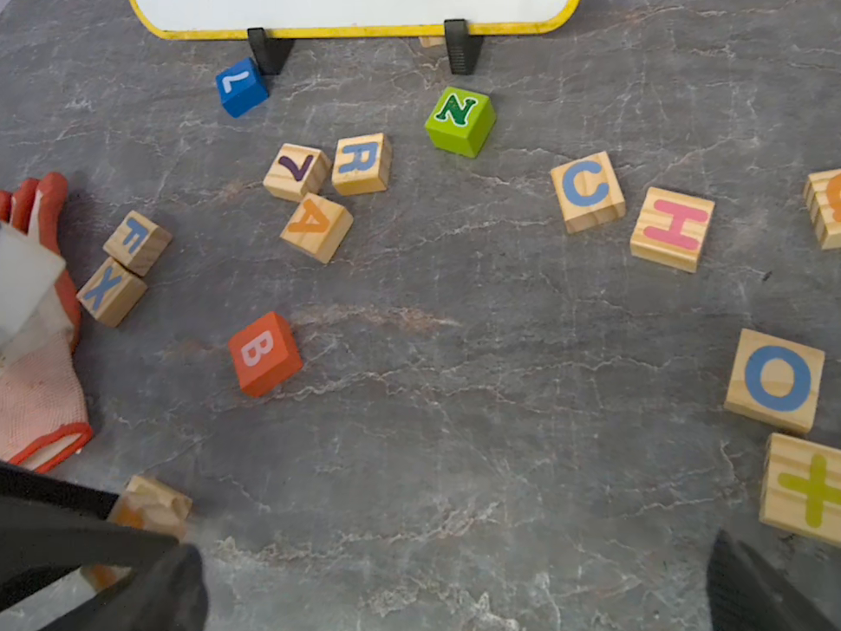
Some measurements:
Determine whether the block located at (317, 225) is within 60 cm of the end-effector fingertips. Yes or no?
yes
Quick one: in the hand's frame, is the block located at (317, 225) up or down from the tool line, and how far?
down 4.7 cm
